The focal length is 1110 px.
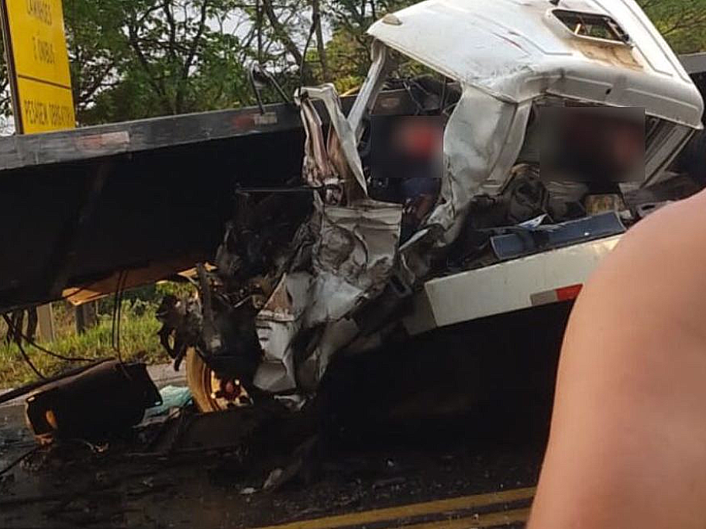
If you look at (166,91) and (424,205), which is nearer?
(424,205)

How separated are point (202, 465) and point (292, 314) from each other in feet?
5.14

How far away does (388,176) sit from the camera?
472 cm

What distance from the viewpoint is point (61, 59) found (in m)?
7.45

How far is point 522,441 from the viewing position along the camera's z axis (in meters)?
5.31

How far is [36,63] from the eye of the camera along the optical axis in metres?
6.70

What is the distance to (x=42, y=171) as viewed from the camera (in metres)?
4.57

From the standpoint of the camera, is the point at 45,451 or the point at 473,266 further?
the point at 45,451

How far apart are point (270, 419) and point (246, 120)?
149cm

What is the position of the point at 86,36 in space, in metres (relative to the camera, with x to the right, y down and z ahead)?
(-3.61, -3.09, 15.06)

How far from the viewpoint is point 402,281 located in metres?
4.43

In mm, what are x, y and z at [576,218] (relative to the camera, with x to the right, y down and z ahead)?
(938, -195, 4645)

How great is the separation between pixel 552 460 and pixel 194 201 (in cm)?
515

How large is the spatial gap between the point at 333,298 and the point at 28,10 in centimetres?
348

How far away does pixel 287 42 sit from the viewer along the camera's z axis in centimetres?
1679

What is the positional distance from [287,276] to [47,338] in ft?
30.9

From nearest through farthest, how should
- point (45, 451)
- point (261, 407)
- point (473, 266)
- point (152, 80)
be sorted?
point (473, 266) < point (261, 407) < point (45, 451) < point (152, 80)

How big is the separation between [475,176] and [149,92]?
1173cm

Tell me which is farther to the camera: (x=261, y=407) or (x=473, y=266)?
(x=261, y=407)

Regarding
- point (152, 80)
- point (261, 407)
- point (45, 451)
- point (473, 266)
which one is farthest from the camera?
point (152, 80)

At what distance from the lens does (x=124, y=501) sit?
526cm

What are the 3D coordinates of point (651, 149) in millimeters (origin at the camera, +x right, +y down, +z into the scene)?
(1296, -498, 4797)

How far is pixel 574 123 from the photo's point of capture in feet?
14.6
